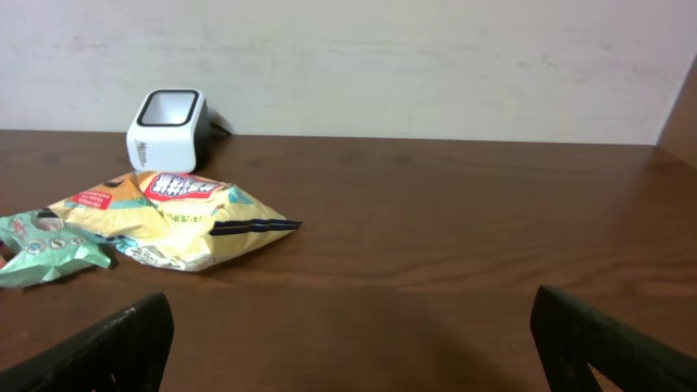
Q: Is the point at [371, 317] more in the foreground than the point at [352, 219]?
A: yes
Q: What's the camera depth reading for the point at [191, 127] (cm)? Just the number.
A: 47.2
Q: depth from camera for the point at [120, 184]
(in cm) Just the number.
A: 34.7
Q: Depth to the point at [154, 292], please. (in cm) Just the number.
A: 31.5
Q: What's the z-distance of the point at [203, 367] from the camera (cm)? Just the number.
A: 25.5
